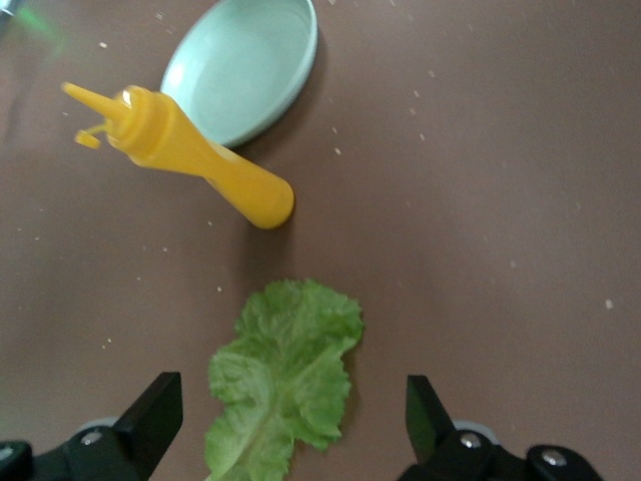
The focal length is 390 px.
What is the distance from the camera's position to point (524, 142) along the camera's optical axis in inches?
10.13

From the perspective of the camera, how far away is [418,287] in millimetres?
262

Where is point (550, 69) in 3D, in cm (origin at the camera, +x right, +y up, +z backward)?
(15.6, 11.9, -26.4)

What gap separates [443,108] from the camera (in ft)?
0.962

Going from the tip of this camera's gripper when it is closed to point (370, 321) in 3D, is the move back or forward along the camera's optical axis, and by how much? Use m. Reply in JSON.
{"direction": "forward", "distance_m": 0.106}

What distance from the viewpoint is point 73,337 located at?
0.417 metres

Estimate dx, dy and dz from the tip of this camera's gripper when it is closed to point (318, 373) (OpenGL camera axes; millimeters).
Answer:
(8, -28, -97)

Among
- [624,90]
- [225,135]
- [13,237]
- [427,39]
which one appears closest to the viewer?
[624,90]

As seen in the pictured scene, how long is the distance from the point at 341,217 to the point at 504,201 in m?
0.118

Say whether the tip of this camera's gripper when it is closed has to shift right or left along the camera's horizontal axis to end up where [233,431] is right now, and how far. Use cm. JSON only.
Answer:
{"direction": "left", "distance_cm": 5.3}

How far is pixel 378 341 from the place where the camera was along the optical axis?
0.263 m

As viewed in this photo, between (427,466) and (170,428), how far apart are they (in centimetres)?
9.5

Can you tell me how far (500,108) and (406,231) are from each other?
109 mm

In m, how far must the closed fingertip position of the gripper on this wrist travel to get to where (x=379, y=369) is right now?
0.107

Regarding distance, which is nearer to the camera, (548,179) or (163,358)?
(548,179)

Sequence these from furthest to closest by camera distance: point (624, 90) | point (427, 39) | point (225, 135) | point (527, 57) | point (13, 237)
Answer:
point (13, 237), point (225, 135), point (427, 39), point (527, 57), point (624, 90)

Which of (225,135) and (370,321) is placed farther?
(225,135)

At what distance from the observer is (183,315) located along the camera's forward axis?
353 millimetres

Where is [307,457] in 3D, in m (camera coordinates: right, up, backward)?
(-0.010, -0.146, -0.261)

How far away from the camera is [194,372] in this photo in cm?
32.7

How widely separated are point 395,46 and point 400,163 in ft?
0.377

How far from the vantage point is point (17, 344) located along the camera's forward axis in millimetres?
463

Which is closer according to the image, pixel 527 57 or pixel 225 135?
pixel 527 57

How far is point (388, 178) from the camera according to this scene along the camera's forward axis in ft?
0.975

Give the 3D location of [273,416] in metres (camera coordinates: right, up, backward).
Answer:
(-0.035, -0.123, -0.273)

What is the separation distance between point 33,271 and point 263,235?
36.4cm

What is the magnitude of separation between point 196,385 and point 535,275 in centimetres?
26.9
